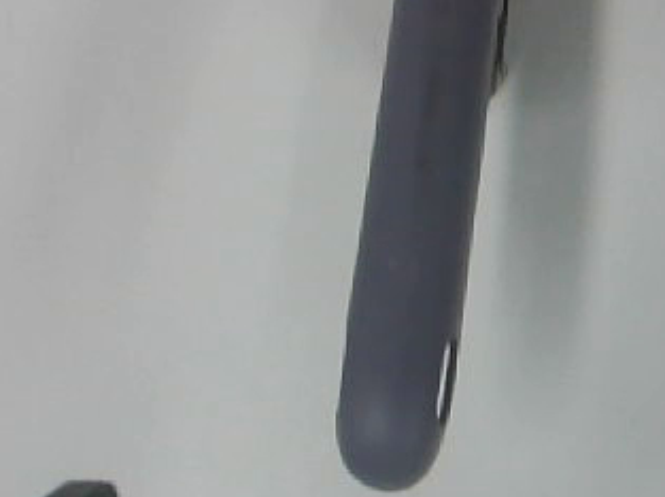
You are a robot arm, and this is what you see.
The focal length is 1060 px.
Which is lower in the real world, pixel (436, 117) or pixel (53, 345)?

pixel (53, 345)

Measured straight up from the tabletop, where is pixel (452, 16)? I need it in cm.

12.4

